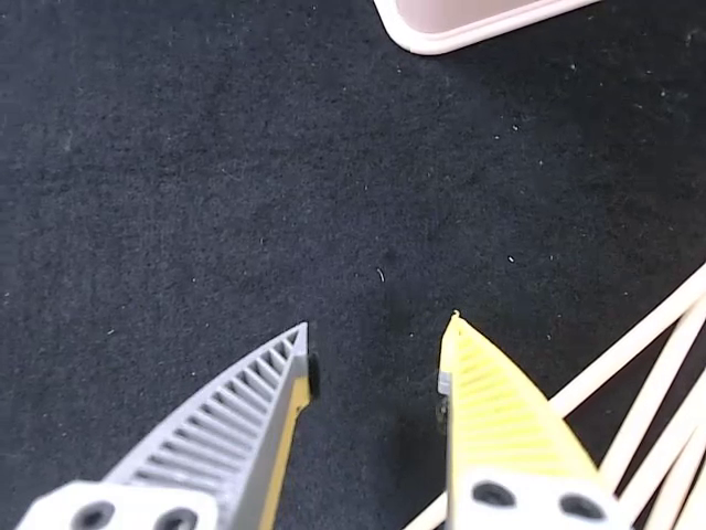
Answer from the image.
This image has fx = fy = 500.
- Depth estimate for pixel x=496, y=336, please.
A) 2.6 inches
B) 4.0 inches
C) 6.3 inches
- C
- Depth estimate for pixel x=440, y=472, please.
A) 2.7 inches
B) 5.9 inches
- B
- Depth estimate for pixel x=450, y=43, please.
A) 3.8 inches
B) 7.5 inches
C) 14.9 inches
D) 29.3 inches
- B
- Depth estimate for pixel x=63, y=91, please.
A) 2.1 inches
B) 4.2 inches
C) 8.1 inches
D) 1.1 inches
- C
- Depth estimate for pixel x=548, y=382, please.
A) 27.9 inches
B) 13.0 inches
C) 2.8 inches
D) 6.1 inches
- D
